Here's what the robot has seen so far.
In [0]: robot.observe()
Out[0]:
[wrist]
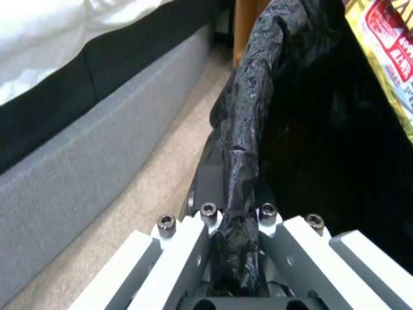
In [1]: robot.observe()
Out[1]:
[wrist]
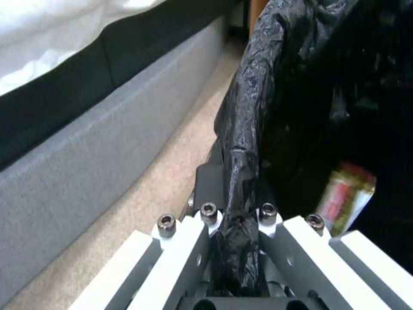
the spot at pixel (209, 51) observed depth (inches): 33.5
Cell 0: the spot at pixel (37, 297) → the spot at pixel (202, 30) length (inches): 32.7
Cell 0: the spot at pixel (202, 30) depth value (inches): 34.9
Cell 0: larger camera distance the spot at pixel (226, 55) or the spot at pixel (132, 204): spot at pixel (226, 55)
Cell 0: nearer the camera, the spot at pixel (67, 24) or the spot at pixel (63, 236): spot at pixel (67, 24)
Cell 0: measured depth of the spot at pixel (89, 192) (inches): 18.6
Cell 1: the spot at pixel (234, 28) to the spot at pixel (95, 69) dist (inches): 36.6
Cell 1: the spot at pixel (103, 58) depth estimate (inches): 16.7
